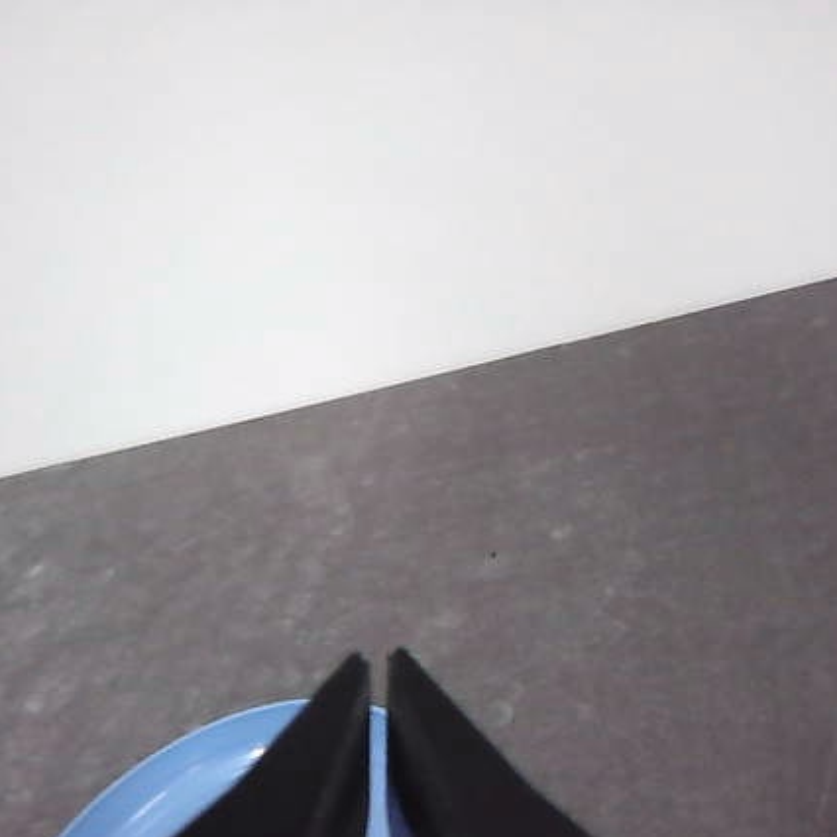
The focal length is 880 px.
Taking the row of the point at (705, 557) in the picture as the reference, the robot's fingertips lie below it.
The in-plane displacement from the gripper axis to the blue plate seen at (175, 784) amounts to 9.2 centimeters left and 21.4 centimeters down.
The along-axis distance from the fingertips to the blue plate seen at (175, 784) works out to 22.7 centimeters.
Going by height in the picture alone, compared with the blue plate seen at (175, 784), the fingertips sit higher.
